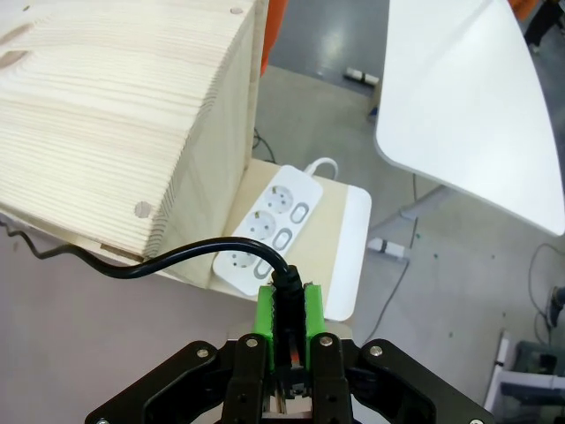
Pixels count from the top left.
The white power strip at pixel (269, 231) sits 40.1 cm from the camera.
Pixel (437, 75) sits 67.1 cm from the camera.
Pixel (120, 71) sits 15.4 cm from the camera.
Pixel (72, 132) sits 14.0 cm from the camera.
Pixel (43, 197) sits 12.9 cm from the camera.
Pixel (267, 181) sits 45.2 cm from the camera.
